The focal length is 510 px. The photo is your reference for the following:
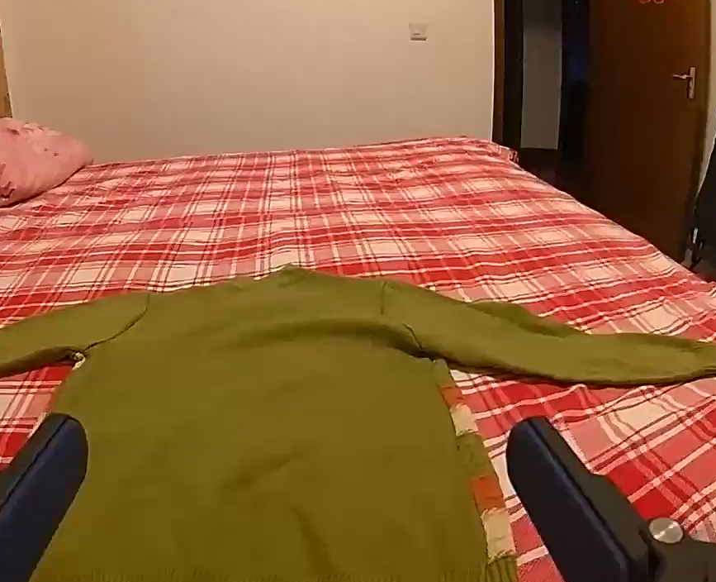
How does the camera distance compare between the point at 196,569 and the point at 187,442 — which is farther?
the point at 187,442

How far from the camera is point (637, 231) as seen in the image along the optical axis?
2.537m

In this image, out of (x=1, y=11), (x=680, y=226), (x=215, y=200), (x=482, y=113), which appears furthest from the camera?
(x=482, y=113)

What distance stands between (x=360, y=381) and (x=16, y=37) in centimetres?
229.2

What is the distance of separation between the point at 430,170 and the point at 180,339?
922 millimetres

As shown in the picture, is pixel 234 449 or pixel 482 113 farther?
pixel 482 113

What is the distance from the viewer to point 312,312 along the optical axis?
0.608 metres

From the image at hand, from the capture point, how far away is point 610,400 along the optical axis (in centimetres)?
44.0

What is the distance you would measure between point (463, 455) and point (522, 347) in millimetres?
183

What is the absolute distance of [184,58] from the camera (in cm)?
203.1

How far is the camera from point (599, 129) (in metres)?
2.731

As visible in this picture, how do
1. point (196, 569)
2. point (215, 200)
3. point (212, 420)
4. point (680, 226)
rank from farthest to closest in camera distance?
point (680, 226) → point (215, 200) → point (212, 420) → point (196, 569)

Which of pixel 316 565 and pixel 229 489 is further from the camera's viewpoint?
pixel 229 489

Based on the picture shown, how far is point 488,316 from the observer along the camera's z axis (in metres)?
0.599

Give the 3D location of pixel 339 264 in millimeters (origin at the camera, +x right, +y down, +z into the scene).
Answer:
(-28, -38, 752)

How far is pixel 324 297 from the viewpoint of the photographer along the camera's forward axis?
646 mm

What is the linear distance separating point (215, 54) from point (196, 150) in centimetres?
46.1

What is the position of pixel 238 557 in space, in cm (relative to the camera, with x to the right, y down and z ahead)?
(-7.7, 18.5, 31.0)

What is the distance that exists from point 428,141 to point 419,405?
4.821 ft

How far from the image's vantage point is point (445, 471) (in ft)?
1.241

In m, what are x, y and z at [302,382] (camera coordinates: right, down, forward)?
(-0.053, 0.089, 0.490)

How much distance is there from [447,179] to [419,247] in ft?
1.528

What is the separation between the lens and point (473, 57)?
2395mm
